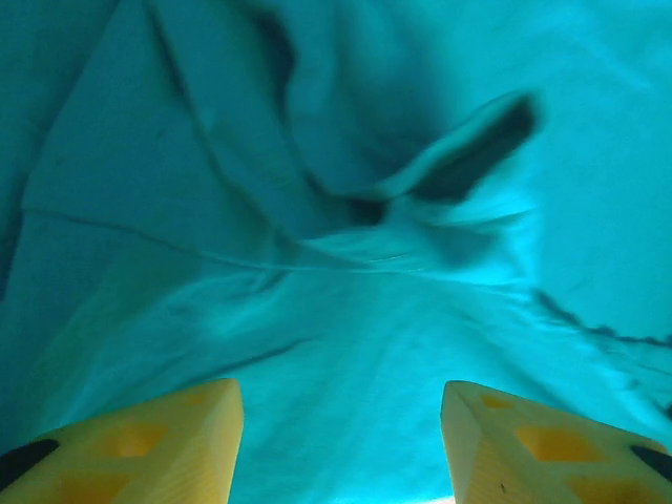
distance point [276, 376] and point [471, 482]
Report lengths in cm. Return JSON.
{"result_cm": 6.9}
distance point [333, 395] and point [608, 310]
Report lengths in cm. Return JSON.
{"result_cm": 21.2}
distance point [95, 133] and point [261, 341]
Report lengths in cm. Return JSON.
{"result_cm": 7.1}
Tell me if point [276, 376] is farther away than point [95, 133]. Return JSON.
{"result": true}
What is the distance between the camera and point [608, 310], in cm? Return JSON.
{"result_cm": 26.0}
